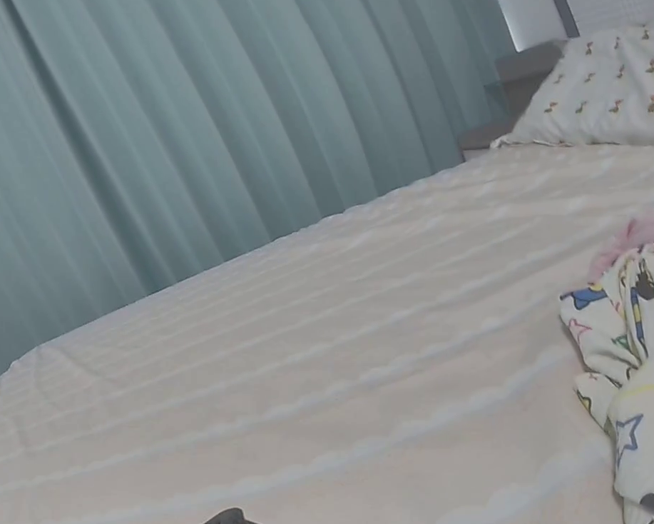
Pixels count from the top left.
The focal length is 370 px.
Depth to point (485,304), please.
Point (485,304) sits about 34.2 centimeters away.

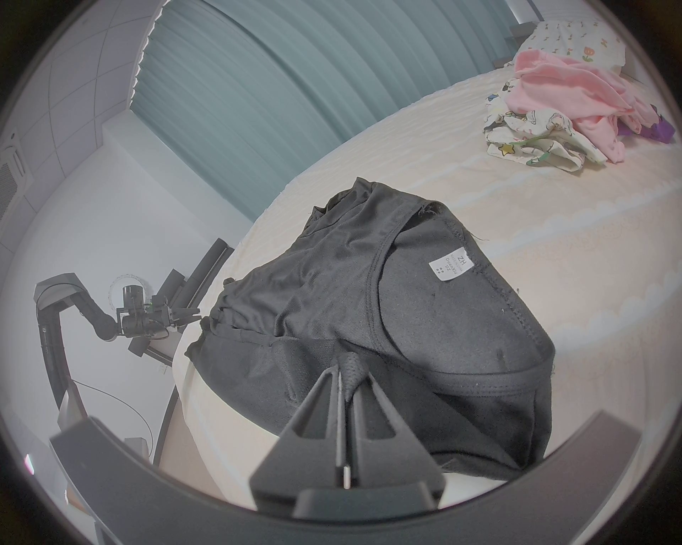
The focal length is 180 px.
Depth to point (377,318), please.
Point (377,318) sits about 14.4 centimeters away.

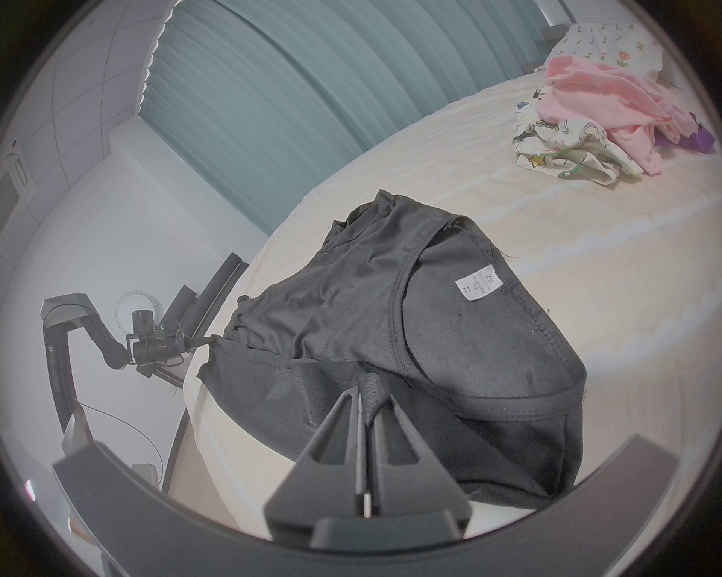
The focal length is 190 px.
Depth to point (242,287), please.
Point (242,287) sits about 71.4 centimeters away.

